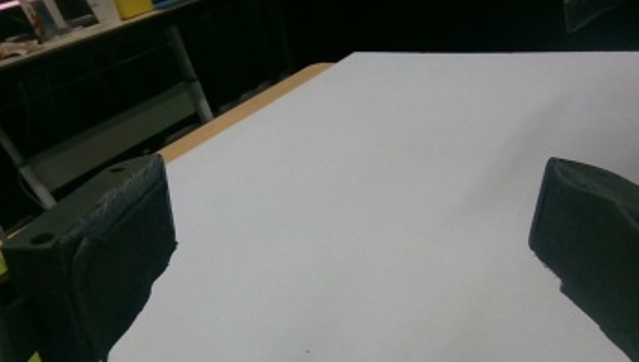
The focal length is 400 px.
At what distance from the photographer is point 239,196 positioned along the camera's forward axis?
1.220 ft

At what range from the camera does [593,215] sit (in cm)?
7.5

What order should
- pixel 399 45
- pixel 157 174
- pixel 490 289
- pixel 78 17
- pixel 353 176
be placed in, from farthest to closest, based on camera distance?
pixel 78 17, pixel 399 45, pixel 353 176, pixel 490 289, pixel 157 174

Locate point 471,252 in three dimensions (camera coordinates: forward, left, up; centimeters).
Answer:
(25.3, -9.7, -4.5)

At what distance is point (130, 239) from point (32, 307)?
0.019m

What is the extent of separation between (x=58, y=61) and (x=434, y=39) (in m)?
0.984

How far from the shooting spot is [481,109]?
412 millimetres

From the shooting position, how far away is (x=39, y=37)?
3.866 feet

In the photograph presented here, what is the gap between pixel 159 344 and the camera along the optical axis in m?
0.245

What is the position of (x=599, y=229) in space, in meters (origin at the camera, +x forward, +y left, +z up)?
(0.073, -0.052, -0.009)

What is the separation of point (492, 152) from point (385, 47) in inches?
40.49

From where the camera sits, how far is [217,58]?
7.840ft

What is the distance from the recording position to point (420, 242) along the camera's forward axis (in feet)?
0.885

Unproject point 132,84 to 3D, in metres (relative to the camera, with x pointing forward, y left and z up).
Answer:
(1.865, 0.866, 0.448)

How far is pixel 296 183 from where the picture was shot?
371mm

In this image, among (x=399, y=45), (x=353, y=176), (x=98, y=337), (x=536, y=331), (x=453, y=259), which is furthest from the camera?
(x=399, y=45)

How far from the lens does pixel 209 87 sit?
239.6 cm

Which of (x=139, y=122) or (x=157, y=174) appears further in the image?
(x=139, y=122)

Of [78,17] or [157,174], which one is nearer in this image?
[157,174]

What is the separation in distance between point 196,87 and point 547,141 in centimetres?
168.7

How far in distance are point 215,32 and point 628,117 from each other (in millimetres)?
2323

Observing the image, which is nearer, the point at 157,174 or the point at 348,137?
the point at 157,174

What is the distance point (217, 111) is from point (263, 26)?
0.638 meters
